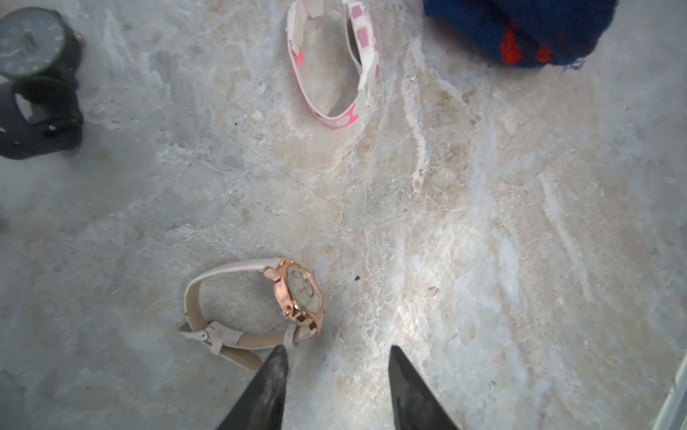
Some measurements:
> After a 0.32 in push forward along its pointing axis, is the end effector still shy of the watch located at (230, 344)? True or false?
true
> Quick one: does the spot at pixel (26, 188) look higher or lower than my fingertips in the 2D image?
higher
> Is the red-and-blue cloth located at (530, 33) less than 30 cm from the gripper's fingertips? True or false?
true
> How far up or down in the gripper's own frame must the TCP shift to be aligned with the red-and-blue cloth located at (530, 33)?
up by 4.4 in
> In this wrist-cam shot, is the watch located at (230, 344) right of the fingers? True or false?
false
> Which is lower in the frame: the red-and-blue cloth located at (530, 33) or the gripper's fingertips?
the gripper's fingertips
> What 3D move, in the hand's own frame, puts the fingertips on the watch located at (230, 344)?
left by 2.2 in; down by 0.8 in; forward by 0.8 in
